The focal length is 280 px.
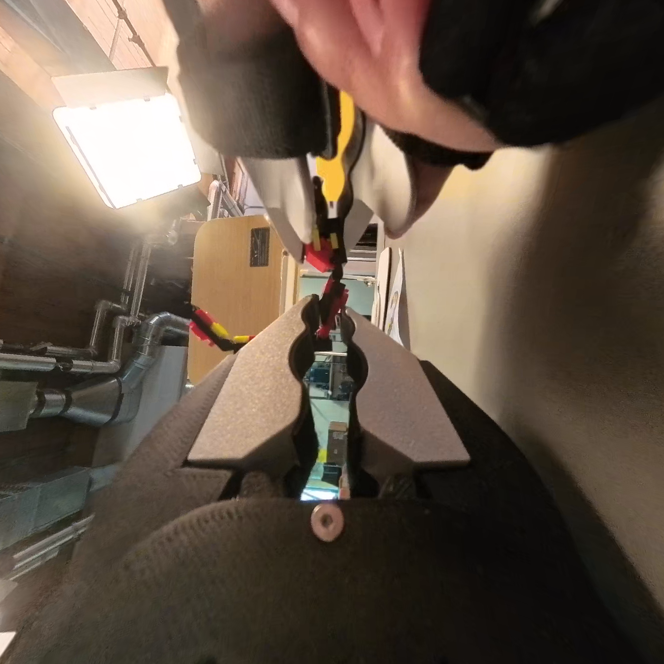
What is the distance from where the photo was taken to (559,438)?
0.07 meters

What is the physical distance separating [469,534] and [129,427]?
11.579 feet

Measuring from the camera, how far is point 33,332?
2.22 m

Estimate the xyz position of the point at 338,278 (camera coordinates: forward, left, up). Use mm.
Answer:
(143, -3, 27)

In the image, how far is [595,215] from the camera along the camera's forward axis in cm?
6.2

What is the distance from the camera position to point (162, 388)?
9.320 ft

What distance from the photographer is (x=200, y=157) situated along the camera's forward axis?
81.3 centimetres

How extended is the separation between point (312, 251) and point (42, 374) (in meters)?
2.96

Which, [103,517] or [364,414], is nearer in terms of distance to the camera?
[103,517]

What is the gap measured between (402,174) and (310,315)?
0.06 m

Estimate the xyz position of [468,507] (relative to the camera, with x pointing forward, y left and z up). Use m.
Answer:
(0.056, -0.027, -0.035)

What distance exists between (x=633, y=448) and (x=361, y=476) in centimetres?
9.8

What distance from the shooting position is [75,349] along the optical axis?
233.5 cm

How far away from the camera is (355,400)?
79 mm

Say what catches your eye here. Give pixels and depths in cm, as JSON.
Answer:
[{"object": "bright light panel", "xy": [126, 144], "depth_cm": 67.8}]

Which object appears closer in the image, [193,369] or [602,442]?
[602,442]

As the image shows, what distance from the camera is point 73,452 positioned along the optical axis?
2.52 metres

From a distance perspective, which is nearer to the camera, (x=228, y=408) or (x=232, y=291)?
(x=228, y=408)
